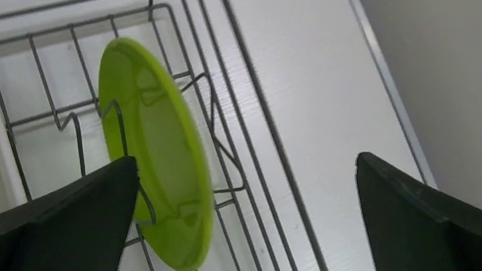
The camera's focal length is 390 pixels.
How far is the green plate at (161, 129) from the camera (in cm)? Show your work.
Actual span ~ 13.6 cm
Edges: (122, 37), (198, 267)
Span in the image = sqrt((198 - 122)**2 + (267 - 37)**2) = 242 px
Depth = focal length * actual span / span in the image = 390 * 13.6 / 242 = 21.9 cm
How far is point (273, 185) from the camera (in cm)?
34.3
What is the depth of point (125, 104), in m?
0.241
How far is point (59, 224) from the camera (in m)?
0.092
